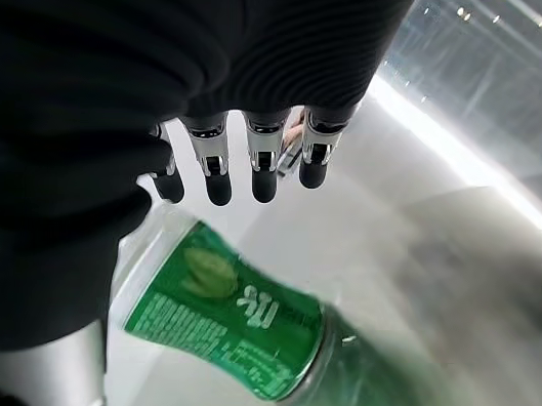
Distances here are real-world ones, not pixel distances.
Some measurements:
The distance from the spot at pixel (209,35) to the spot at pixel (464,257) is 5.5 inches.
The straight-line distance between the spot at pixel (514,381) and the spot at pixel (272,339) is 3.3 inches.
In the real scene, the spot at pixel (210,311) and the spot at pixel (225,81) are separated by 2.2 inches, point to point.
In the comparison between the spot at pixel (514,381) and the spot at pixel (225,81), the closer to the camera is the spot at pixel (225,81).
The spot at pixel (272,339) appears at a camera distance of 3.7 inches.
The spot at pixel (464,257) is at a depth of 5.6 inches.
The scene depth at the spot at pixel (264,381) is 3.8 inches.
